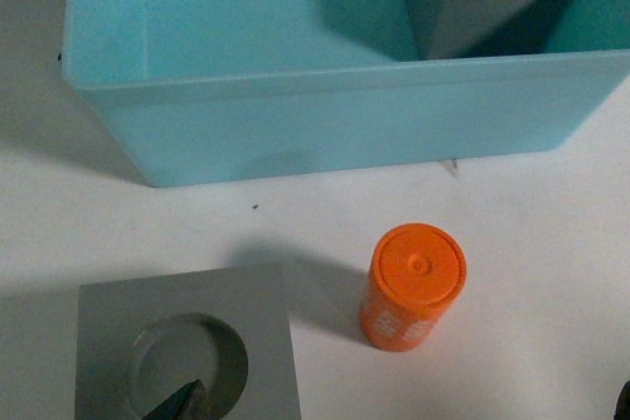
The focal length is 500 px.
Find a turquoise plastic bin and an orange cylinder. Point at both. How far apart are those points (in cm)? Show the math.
Turquoise plastic bin: pixel (300, 90), depth ~ 25.2 cm
Orange cylinder: pixel (418, 270), depth ~ 23.2 cm
Difference in the image plane ~ 10.7 cm
Depth difference = 25.2 - 23.2 = 2.0 cm
Total distance = sqrt(difference in the image plane**2 + depth difference**2) = sqrt(10.7**2 + 2.0**2) = 10.9 cm
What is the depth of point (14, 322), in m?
0.29
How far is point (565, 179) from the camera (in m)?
0.36
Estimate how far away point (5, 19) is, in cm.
37.2
